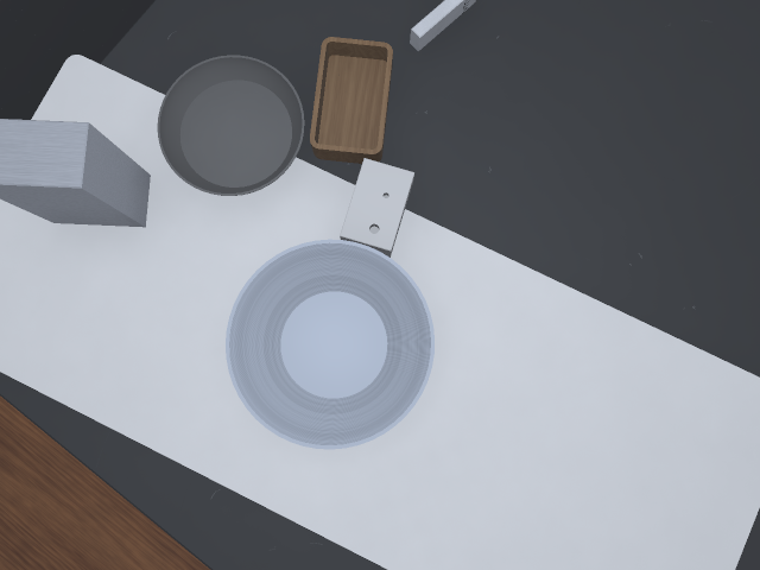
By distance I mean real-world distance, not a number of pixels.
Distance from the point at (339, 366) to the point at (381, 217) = 11.3 cm
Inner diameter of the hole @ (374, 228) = 0.7 cm
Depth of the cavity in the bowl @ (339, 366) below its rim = 3.8 cm
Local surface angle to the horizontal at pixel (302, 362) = 0°
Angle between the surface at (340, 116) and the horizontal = 0°
